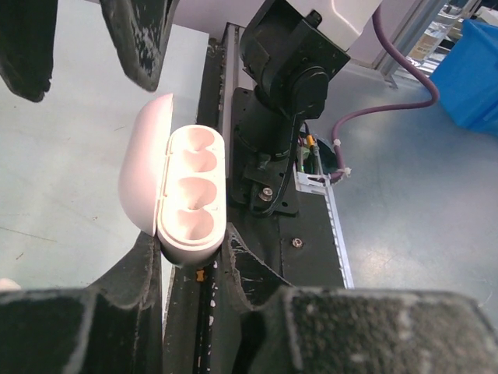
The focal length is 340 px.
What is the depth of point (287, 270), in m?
0.289
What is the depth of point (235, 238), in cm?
11.7
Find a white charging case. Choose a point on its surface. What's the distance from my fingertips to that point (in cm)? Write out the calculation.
Where the fingertips would meet: at (196, 227), depth ≈ 14.9 cm
White charging case: at (171, 186), depth ≈ 11.8 cm
Forward = object depth - fingertip depth = 11.8 - 14.9 = -3.1 cm
Right of the fingertips ≈ -0.8 cm
Down from the fingertips ≈ -1.8 cm
Distance = sqrt(forward^2 + right^2 + down^2) = sqrt((-3.1)^2 + (-0.8)^2 + (-1.8)^2) = 3.7 cm
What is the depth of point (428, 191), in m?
0.416
